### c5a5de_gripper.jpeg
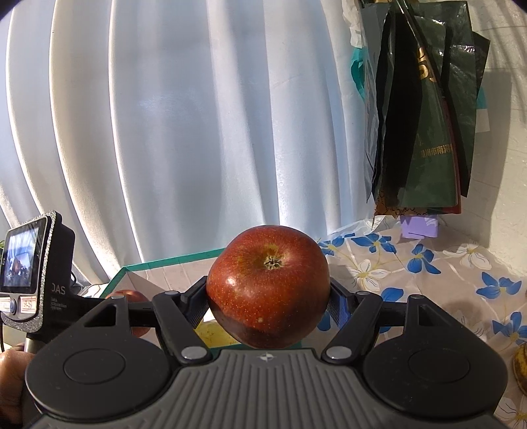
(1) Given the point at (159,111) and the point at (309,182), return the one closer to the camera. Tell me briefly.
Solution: The point at (159,111), it seems.
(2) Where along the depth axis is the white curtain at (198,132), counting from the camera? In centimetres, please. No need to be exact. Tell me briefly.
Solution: Maybe 47cm.
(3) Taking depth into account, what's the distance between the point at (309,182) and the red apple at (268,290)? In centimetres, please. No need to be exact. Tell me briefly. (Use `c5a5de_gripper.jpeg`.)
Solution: Around 46cm, point to point.
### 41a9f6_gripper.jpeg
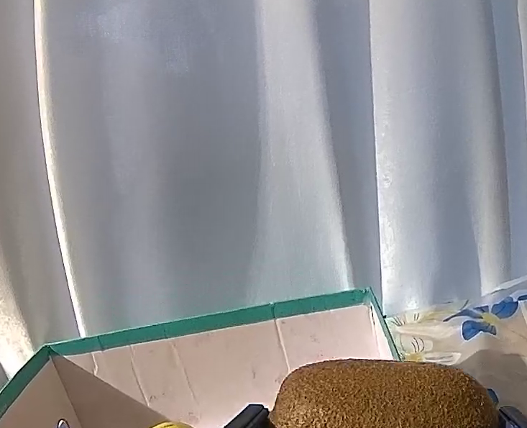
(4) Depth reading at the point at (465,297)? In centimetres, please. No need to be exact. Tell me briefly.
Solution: Looks like 57cm.
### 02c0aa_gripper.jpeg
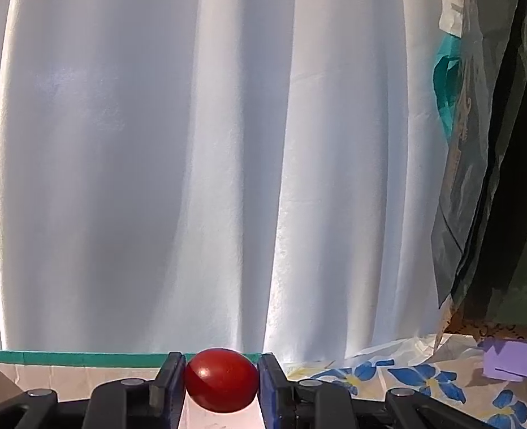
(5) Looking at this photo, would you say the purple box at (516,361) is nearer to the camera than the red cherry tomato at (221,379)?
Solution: no
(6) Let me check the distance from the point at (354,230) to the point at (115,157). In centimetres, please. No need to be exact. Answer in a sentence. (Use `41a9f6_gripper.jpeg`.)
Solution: It's about 26cm.
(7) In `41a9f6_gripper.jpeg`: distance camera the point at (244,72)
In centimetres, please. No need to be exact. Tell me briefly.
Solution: Somewhere near 52cm.
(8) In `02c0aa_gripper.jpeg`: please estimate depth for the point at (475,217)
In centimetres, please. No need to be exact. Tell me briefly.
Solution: Around 32cm.
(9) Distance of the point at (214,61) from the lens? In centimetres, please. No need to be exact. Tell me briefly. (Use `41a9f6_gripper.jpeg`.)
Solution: Depth: 52cm.
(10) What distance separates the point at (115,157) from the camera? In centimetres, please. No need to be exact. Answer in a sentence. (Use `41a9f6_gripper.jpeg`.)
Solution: It's about 52cm away.
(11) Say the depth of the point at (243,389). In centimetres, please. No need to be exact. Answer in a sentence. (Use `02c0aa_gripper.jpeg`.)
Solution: The camera is 11cm from the point at (243,389).
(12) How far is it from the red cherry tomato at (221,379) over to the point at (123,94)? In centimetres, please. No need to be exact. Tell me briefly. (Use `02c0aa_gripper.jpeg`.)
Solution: Roughly 40cm.
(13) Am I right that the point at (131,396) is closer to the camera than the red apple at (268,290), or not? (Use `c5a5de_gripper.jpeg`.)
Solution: yes
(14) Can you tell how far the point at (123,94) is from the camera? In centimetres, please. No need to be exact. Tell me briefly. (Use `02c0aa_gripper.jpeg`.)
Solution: Estimated at 44cm.
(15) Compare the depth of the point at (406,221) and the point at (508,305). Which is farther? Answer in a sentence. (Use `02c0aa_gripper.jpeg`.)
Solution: The point at (406,221) sits farther back.
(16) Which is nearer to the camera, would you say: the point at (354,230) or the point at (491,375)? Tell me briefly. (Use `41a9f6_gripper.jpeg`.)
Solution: Should be the point at (491,375).
